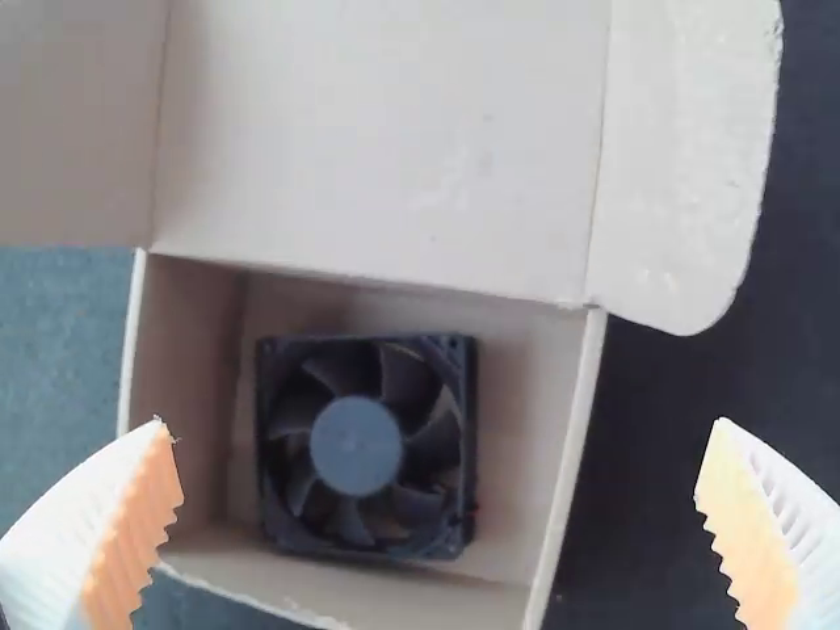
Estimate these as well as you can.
Query: Width of the fan greater than 20 centimeters? (Y/N)
Result: N.
